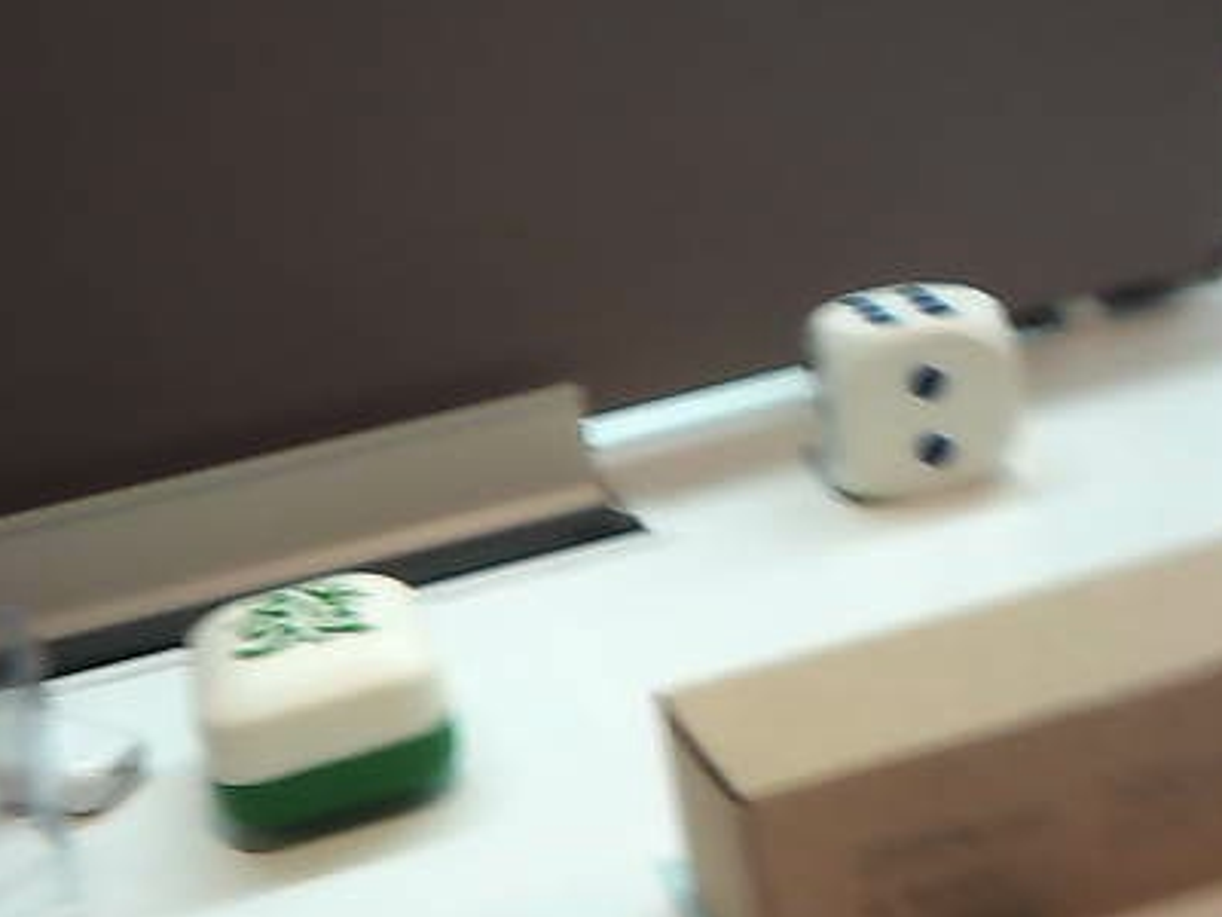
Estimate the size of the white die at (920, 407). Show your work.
Real size ≈ 10.2 cm
Opposite edges: (901, 284), (933, 489)
Size in pixels = √((933 − 901)² + (489 − 284)²) = 207 px
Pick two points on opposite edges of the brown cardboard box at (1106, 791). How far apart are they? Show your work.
Real size ≈ 8.7 cm
Opposite edges: (1051, 591), (1137, 903)
Size in pixels = √((1137 − 1051)² + (903 − 591)²) = 324 px
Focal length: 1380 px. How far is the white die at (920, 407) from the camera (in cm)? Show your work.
Distance = focal length × real size / size in pixels = 1380 × 10.2 / 207 = 68.0 cm
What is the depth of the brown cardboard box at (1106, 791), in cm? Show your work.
Distance = focal length × real size / size in pixels = 1380 × 8.7 / 324 = 37.1 cm
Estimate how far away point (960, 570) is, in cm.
57.3
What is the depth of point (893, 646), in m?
0.387
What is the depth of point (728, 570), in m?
0.614
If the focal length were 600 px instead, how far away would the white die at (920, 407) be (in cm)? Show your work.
Distance = focal length × real size / size in pixels = 600 × 10.2 / 207 = 29.6 cm
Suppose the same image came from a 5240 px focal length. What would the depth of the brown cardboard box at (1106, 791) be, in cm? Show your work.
Distance = focal length × real size / size in pixels = 5240 × 8.7 / 324 = 140.7 cm
